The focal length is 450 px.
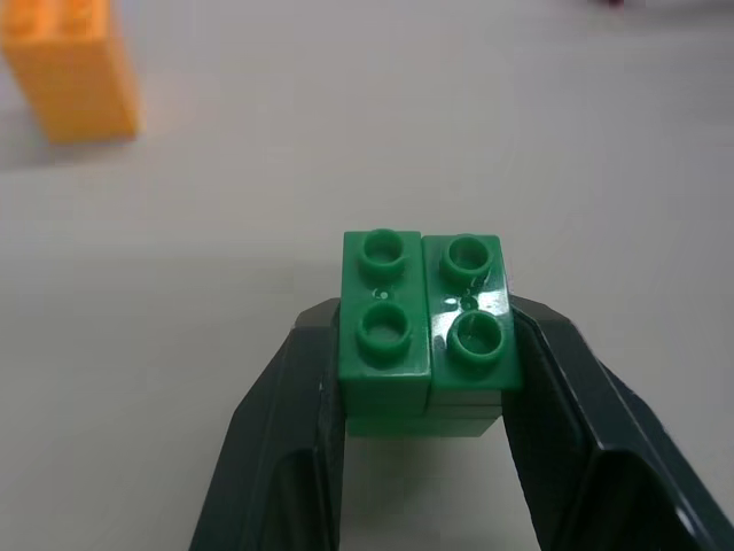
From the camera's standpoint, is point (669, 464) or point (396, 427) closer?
point (669, 464)

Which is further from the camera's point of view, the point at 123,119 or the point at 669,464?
the point at 123,119

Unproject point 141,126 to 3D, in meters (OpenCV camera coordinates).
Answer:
(-0.088, -0.059, 0.175)

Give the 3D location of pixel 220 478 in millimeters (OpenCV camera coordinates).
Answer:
(-19, 26, 58)

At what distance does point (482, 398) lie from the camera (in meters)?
0.08

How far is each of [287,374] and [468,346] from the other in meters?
0.03

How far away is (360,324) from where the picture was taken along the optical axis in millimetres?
77

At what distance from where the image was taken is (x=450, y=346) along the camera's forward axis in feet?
0.25

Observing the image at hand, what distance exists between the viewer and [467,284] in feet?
0.27

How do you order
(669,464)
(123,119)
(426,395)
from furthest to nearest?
(123,119)
(426,395)
(669,464)

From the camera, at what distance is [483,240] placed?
8.6cm

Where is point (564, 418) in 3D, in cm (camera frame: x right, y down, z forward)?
(2.7, 2.0, 6.2)

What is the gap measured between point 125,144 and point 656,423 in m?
0.18

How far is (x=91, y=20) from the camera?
0.467ft

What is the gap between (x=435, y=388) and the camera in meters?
0.08

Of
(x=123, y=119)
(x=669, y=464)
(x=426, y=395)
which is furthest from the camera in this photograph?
(x=123, y=119)

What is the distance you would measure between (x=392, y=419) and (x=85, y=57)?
14.7cm

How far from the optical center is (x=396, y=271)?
3.31 inches

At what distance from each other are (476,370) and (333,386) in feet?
0.08

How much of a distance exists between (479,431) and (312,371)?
1.76 inches

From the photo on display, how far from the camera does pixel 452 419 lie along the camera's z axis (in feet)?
0.29
